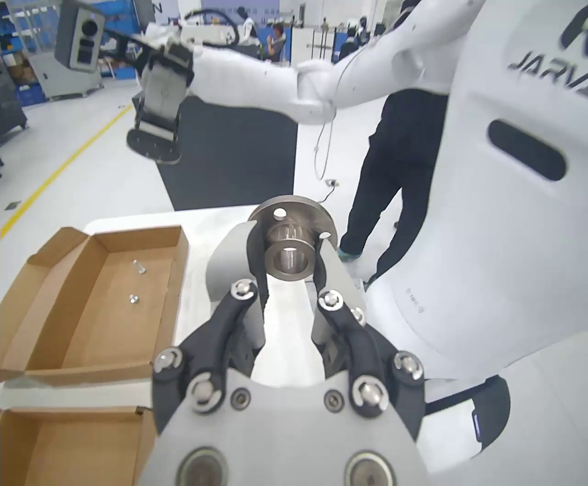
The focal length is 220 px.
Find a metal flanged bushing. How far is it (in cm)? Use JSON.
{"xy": [292, 223], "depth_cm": 12.8}
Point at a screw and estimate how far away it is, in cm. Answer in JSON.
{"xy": [405, 361], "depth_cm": 7.2}
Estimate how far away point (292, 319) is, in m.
0.452
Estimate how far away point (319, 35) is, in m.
4.650
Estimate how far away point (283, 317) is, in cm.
45.2
